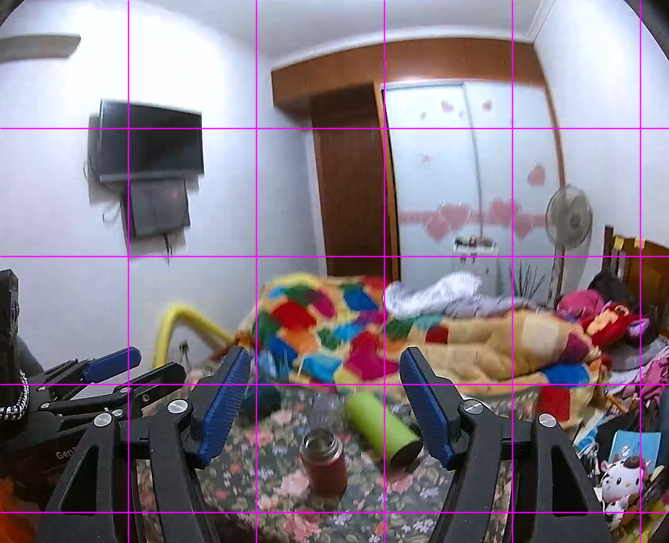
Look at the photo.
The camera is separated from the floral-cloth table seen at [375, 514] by 0.28 m.
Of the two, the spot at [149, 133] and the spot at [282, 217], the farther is the spot at [282, 217].
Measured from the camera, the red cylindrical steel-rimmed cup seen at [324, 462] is 0.30 m away.
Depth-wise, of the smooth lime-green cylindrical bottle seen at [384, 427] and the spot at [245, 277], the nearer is the smooth lime-green cylindrical bottle seen at [384, 427].
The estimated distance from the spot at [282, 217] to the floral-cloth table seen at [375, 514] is 2.51 m.
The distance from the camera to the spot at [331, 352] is 0.94 m.
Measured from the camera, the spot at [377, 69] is 1.91 m away.
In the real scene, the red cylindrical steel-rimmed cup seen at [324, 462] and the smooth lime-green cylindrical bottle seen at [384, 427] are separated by 0.14 m, point to point.
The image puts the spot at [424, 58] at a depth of 1.74 m.
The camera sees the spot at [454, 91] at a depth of 1.78 m.
